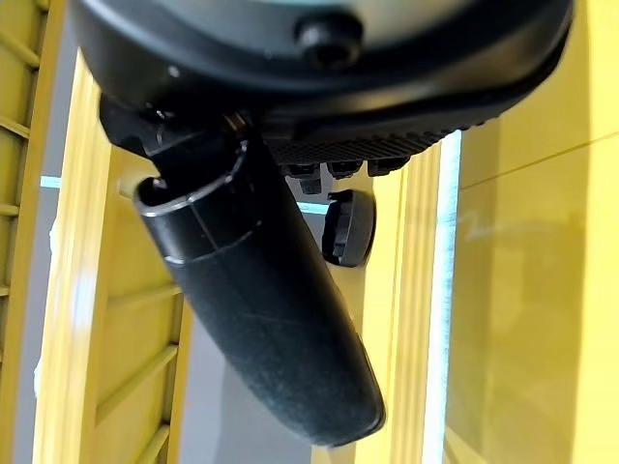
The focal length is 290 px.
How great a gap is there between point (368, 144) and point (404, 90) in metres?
0.021

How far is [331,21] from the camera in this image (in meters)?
0.044

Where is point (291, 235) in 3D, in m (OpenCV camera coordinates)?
(-0.004, -0.002, 0.068)

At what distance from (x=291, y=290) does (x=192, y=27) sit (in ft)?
0.172

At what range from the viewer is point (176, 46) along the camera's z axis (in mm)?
46

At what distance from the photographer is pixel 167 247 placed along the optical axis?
0.203ft

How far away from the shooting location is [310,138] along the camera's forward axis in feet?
0.227

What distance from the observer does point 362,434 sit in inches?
3.60

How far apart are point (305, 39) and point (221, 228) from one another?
37 millimetres

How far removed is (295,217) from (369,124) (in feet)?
0.087

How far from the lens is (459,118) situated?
0.204ft

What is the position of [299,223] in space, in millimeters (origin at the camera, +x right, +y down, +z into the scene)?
(-3, -4, 71)

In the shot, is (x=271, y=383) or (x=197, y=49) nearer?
(x=197, y=49)

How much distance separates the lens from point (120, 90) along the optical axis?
0.177ft

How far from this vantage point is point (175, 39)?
46 millimetres

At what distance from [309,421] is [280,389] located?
17mm

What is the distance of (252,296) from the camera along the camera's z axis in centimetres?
6.6

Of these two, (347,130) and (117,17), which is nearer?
(117,17)

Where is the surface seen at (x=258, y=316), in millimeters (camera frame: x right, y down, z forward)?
(-12, 18, 68)

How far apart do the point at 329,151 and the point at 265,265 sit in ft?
0.121
